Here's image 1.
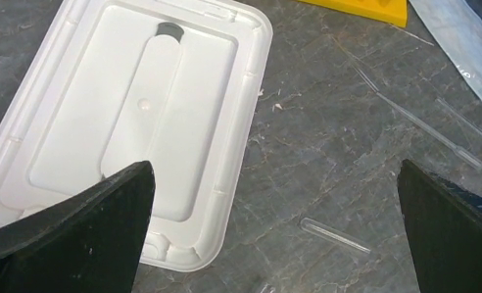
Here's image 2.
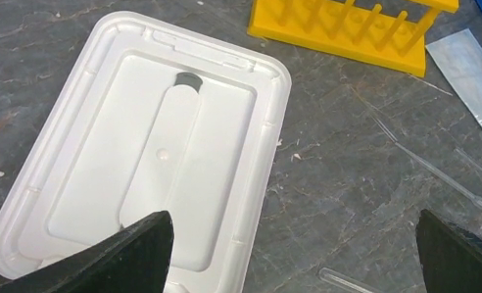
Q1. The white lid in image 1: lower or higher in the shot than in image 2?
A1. higher

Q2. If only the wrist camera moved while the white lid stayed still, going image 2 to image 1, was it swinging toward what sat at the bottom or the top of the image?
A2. the bottom

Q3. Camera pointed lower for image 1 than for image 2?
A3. yes

